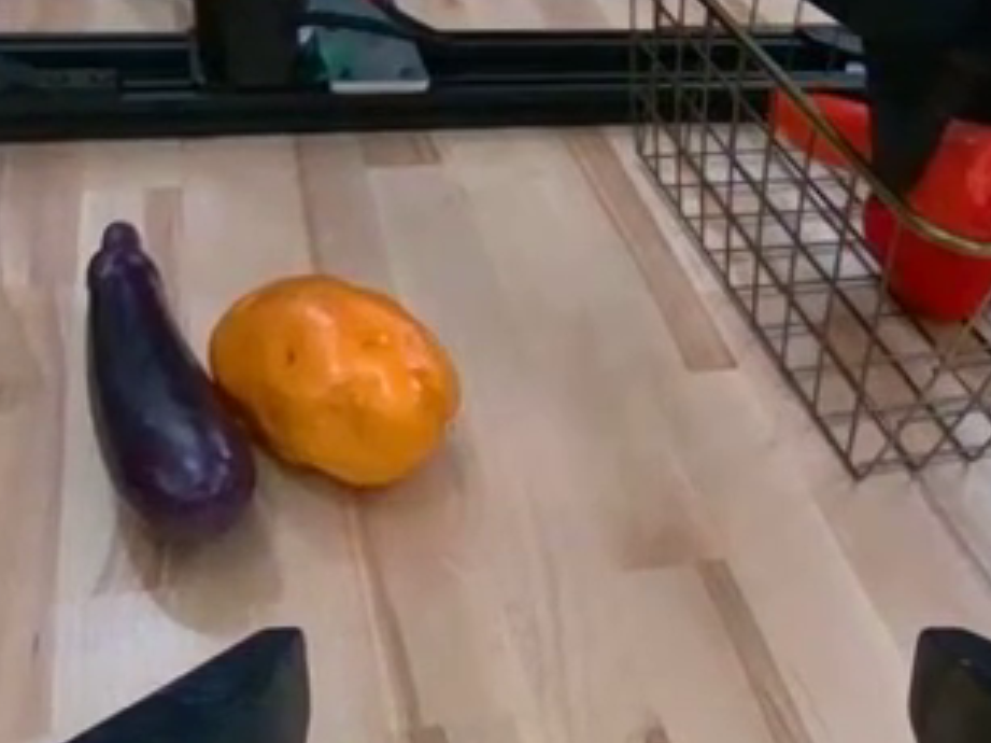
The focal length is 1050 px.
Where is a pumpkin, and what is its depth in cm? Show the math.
Location: (330, 366)
Endpoints: (253, 295), (422, 464)
Apparent size = sqrt((422 - 253)**2 + (464 - 295)**2) = 239 px
Real size ~ 8.3 cm
Depth = focal length * real size / apparent size = 1050 * 8.3 / 239 = 36.5 cm
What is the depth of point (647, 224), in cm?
50.9
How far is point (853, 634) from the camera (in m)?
0.350
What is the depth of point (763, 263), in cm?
48.9
